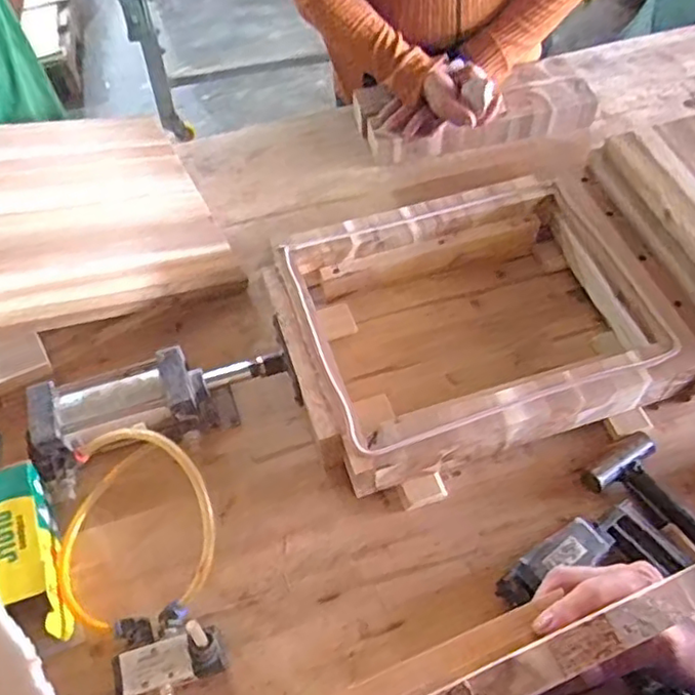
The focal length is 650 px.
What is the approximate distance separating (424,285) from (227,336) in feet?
0.909

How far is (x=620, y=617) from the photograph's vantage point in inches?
11.60

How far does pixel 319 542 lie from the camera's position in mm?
677

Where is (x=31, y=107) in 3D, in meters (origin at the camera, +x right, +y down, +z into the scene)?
(-0.516, -0.387, 1.112)

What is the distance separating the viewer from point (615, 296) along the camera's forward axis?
0.788 meters

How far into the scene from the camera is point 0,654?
0.569 metres

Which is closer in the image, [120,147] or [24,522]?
[24,522]

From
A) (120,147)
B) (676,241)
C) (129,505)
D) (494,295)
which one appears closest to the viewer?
(129,505)

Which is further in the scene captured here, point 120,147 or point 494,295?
point 120,147

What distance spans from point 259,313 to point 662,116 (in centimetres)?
78.8

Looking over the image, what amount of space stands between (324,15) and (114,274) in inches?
21.07

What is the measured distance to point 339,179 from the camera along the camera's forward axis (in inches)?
41.63

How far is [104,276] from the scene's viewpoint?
2.772ft

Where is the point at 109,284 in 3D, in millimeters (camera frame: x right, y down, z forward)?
(-303, -77, 842)

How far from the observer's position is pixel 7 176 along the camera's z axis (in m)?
0.931

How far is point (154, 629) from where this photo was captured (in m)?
0.616

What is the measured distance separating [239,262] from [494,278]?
1.166 ft

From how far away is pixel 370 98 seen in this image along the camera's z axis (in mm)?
1067

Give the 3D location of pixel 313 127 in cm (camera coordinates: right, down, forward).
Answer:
(-5.7, -35.8, 111.7)

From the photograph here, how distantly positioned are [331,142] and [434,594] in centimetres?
75.0

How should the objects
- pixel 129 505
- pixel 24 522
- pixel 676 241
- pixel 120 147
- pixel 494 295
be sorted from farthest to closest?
pixel 120 147, pixel 494 295, pixel 676 241, pixel 129 505, pixel 24 522

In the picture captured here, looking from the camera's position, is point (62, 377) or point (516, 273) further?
point (516, 273)

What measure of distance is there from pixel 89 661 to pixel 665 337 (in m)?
0.702
